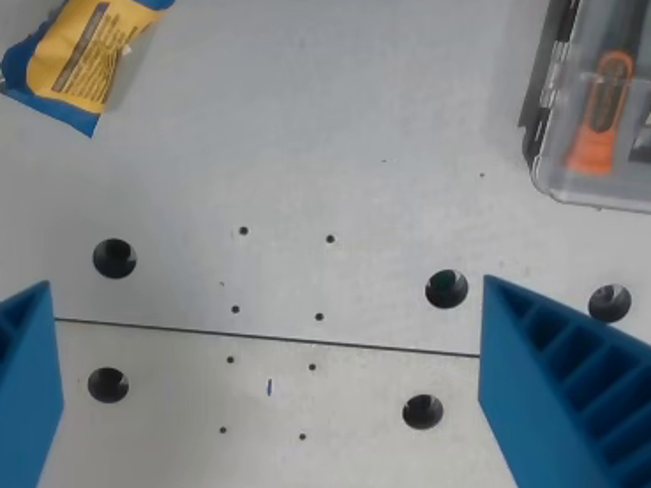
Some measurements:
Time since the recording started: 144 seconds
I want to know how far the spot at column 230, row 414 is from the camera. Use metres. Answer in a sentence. Relative to the camera, the spot at column 230, row 414 sits at a depth of 0.479 metres.
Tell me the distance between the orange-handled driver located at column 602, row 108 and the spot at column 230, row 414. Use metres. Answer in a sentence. The vector from the orange-handled driver located at column 602, row 108 to the spot at column 230, row 414 has a length of 0.206 metres.
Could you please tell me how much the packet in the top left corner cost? I'm afraid the photo can't tell me what the packet cost.
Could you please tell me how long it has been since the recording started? 144 seconds.
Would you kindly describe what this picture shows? It shows a pale grey surface with holes in it, seen between two blue gripper fingers, with a packet at the top left and a clear case of tools at the top right.
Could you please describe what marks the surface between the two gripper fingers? It is dotted with small dark holes and a few larger round ones, and a thin dark line runs across it.
